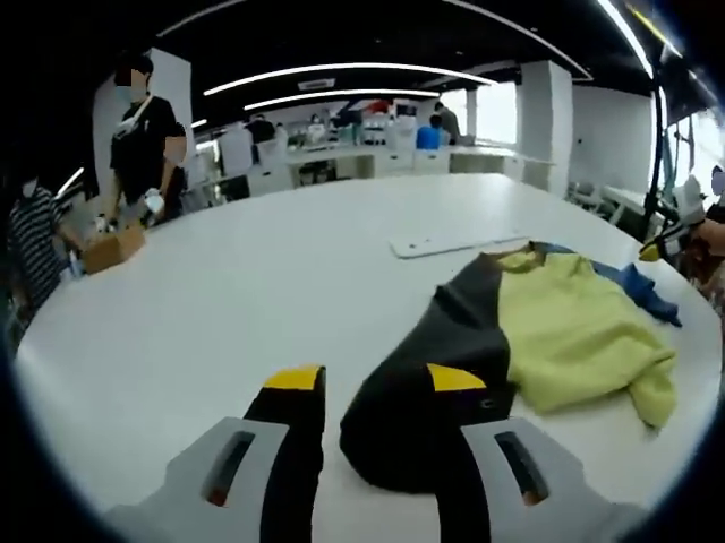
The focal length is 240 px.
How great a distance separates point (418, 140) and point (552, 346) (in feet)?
8.160

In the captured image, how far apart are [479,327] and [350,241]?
0.902 feet

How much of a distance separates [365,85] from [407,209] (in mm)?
6208

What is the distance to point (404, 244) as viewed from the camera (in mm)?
399

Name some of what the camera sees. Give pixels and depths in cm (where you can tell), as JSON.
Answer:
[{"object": "three-colour garment", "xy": [566, 328], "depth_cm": 19.9}, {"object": "flat white sheet", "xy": [453, 242], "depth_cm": 39.8}, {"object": "white table", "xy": [228, 294], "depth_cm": 30.7}, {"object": "dark sleeve", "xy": [419, 407]}]

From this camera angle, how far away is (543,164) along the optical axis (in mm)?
2711

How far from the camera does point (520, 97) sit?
310.5 centimetres

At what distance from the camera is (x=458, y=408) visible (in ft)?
0.221

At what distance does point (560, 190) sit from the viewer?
2.870 meters

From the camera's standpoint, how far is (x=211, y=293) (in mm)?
310

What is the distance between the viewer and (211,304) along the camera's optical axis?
0.286m

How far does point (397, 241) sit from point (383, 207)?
7.80 inches

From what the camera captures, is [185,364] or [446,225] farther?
[446,225]

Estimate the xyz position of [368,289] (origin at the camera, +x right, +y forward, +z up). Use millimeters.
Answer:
(-5, 302, -27)

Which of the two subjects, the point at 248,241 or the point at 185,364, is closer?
the point at 185,364

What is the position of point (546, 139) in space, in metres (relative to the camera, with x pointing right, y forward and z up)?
(2.772, 2.669, 2.033)

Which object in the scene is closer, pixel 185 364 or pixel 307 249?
pixel 185 364

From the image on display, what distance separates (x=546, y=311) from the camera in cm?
22.7
